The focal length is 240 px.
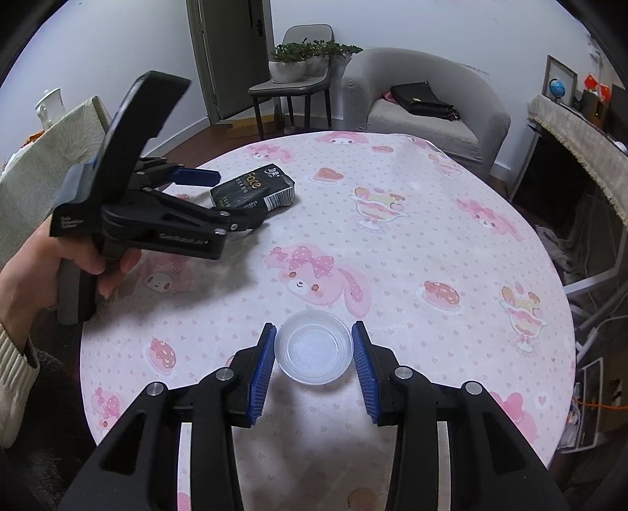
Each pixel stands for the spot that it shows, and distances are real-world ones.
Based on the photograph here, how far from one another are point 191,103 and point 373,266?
2412 mm

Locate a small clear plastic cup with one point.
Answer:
(313, 345)

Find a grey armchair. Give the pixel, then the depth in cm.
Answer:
(418, 128), 77.3 cm

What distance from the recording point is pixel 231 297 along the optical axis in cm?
16.4

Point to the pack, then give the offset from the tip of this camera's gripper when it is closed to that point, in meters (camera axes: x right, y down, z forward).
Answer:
(270, 185), offset (-0.040, -0.108, 0.076)

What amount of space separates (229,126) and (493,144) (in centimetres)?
205.9

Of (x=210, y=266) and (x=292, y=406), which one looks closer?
(x=292, y=406)

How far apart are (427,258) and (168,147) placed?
2.277 meters

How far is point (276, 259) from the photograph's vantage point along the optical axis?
7.17 inches

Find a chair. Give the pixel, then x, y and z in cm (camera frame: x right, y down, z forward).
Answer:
(318, 83), at (2.6, -98.3, 103.4)

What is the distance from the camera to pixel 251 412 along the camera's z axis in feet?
0.214

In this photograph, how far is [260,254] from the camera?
7.32 inches

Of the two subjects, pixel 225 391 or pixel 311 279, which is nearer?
pixel 225 391

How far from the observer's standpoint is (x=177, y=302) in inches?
6.37

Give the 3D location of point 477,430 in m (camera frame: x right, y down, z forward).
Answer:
(0.046, 0.047, 0.044)

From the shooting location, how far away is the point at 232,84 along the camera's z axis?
1.862 meters

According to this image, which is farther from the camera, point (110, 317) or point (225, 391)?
point (110, 317)

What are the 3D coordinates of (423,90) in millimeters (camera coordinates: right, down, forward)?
(566, -900, 907)

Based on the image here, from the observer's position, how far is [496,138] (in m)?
0.634

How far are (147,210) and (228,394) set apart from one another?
11.3cm

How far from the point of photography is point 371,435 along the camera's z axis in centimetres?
10.5
